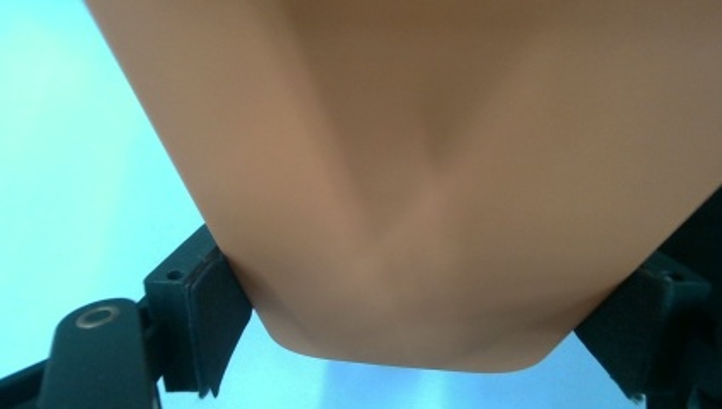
<question>I need to know which is nearer the camera, the spot at column 554, row 125 or the spot at column 491, row 314.</question>
<answer>The spot at column 554, row 125</answer>
<question>Say how far the spot at column 130, row 210 is from the spot at column 404, row 345. A rough figure will do.</question>
<answer>16 centimeters</answer>
<question>which is deeper the spot at column 404, row 345 or the spot at column 38, row 23</question>
<answer>The spot at column 38, row 23</answer>
<question>Depth of the spot at column 126, row 162 from the viewer? A rough figure will do.</question>
<answer>19 centimeters</answer>
<question>For this image, determine the depth of the spot at column 593, row 239. A rough figure will do.</question>
<answer>6 centimeters</answer>
<question>Camera distance of the spot at column 130, row 210? A rough figure will do.</question>
<answer>18 centimeters</answer>
<question>Distance from the spot at column 491, row 314 to the spot at column 593, row 239? A rough figure will do.</question>
<answer>3 centimeters</answer>
<question>What's the length of the vector from the spot at column 38, row 23 to the spot at column 554, row 125? A rough figure will do.</question>
<answer>29 centimeters</answer>
